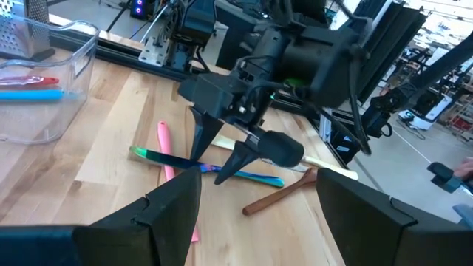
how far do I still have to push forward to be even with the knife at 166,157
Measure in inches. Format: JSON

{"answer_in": 7.5}

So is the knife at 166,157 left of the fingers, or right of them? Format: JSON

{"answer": "left"}

